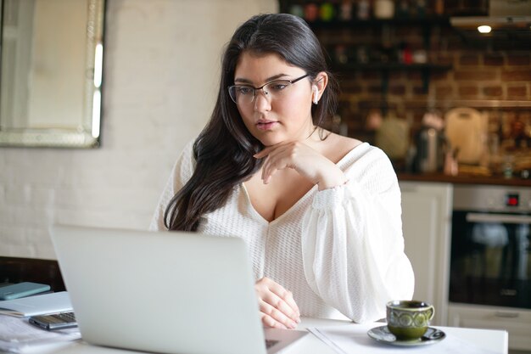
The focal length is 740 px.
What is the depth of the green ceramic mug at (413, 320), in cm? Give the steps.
Endpoints: (386, 316), (433, 316)
Real span ≈ 7.9 cm
Span in pixels = 433 - 386 = 47 px
Distance from the camera = focal length · real span / span in pixels = 740 · 7.9 / 47 = 124.4 cm
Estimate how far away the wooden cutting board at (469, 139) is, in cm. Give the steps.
Endpoints: (466, 107), (467, 163)
Real span ≈ 31.4 cm
Span in pixels = √((467 - 466)² + (163 - 107)²) = 56 px
Distance from the camera = focal length · real span / span in pixels = 740 · 31.4 / 56 = 414.9 cm
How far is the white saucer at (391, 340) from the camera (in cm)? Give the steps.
Endpoints: (367, 334), (446, 336)
Real span ≈ 13.5 cm
Span in pixels = √((446 - 367)² + (336 - 334)²) = 79 px
Distance from the camera = focal length · real span / span in pixels = 740 · 13.5 / 79 = 126.5 cm
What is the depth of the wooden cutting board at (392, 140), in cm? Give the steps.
Endpoints: (392, 116), (392, 159)
Real span ≈ 24.6 cm
Span in pixels = 159 - 116 = 43 px
Distance from the camera = focal length · real span / span in pixels = 740 · 24.6 / 43 = 423.3 cm
